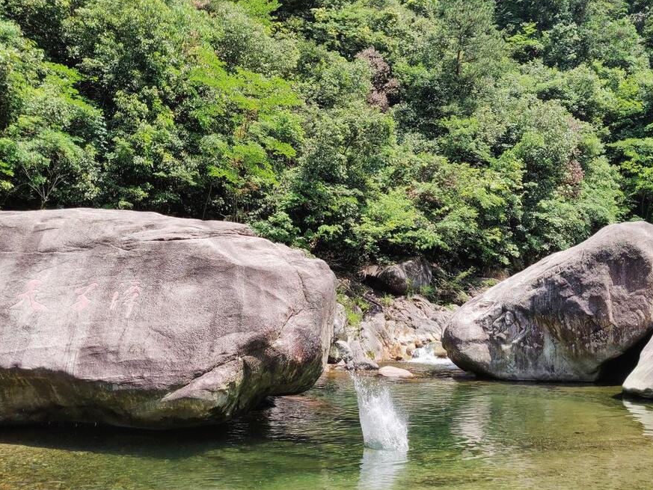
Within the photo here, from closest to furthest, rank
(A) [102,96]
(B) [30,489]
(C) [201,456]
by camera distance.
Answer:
(B) [30,489] < (C) [201,456] < (A) [102,96]

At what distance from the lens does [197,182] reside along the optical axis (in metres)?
19.1

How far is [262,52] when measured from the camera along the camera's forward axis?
2409cm

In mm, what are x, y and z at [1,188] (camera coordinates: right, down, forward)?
(-9610, -1666, 15673)

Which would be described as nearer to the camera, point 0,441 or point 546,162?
point 0,441

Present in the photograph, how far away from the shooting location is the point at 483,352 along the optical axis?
549 inches

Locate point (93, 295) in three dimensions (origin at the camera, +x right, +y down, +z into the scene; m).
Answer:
(-3.39, 0.73, 7.64)

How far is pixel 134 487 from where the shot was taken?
585 cm

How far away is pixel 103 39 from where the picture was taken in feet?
65.7

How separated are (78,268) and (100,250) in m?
0.40

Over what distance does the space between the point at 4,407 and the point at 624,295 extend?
13.3 metres

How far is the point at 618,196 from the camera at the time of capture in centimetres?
2824

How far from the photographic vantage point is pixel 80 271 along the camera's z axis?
311 inches

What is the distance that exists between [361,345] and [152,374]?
11.1 m

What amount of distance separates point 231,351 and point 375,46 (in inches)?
1217

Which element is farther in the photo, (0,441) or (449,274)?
(449,274)

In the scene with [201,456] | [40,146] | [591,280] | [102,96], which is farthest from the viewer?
[102,96]

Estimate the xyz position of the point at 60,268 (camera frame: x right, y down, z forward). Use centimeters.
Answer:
(-403, 36, 797)

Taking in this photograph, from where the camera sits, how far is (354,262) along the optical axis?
2209 centimetres

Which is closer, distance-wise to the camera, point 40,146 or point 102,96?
point 40,146

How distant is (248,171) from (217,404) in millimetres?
13899

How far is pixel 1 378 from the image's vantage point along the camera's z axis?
735 centimetres

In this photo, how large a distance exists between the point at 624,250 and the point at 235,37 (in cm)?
1865
